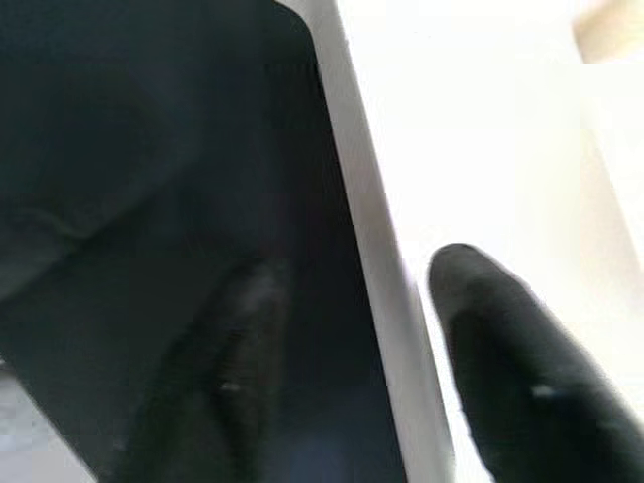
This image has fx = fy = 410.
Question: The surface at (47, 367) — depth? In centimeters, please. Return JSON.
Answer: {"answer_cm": 9.6}

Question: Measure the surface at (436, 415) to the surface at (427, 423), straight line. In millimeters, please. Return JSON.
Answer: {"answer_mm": 4}

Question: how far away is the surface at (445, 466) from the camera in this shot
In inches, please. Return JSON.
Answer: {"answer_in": 3.4}

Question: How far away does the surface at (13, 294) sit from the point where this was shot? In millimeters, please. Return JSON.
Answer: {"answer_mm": 97}

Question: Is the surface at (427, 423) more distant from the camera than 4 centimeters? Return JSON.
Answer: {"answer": true}

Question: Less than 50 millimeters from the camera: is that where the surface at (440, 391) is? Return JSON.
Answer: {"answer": false}

